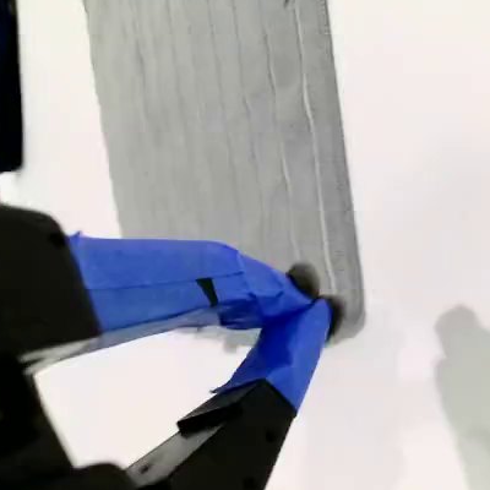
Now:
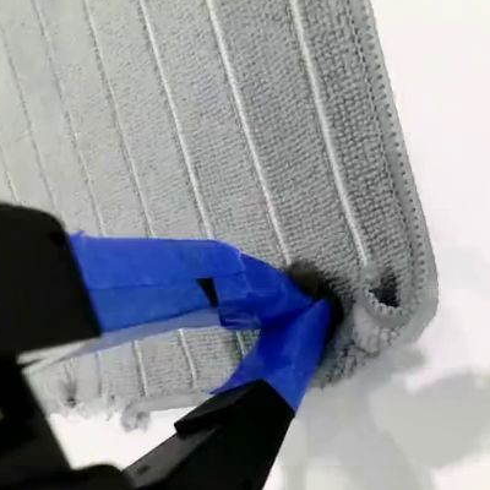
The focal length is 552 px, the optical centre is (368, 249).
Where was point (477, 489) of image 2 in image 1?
out of view
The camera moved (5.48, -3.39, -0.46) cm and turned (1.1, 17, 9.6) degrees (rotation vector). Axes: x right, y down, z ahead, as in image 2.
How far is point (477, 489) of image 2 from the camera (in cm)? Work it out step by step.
In image 1: out of view, so can't triangulate
Estimated depth ≈ 12.9 cm
